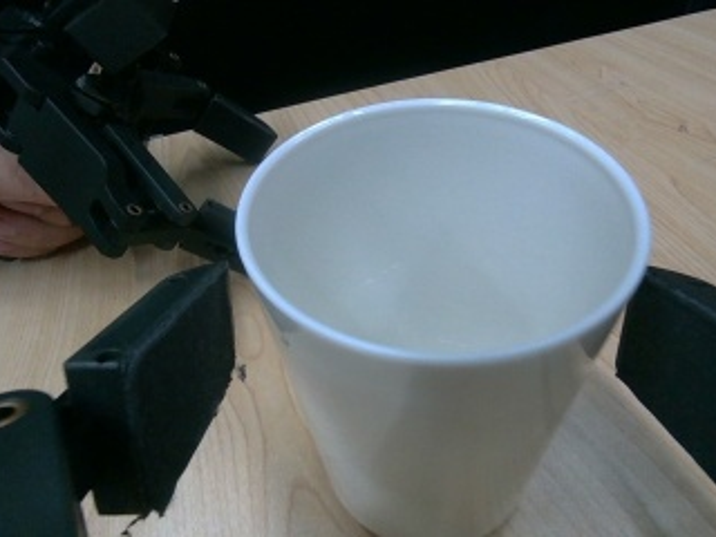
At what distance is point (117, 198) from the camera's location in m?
0.174

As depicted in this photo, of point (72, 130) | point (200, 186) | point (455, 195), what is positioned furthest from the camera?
point (200, 186)

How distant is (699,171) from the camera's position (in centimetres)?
25.4

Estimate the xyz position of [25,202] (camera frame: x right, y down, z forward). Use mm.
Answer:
(-142, -28, 212)

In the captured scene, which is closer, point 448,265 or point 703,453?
point 703,453

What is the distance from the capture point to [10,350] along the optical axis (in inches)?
8.10

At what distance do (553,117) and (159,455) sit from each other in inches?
12.02

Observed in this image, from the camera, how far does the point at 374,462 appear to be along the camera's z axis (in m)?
0.086

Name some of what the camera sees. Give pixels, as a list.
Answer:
- cup (439, 325)

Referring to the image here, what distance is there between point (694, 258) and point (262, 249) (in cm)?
20.8

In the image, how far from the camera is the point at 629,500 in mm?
142

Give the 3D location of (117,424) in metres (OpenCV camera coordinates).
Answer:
(-0.031, 0.020, 0.064)

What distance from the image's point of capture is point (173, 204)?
18.4cm

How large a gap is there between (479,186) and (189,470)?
0.129 meters

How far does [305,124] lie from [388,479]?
269mm

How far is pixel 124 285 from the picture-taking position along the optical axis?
8.97 inches

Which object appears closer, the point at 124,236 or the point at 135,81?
the point at 124,236

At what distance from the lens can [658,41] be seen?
376mm
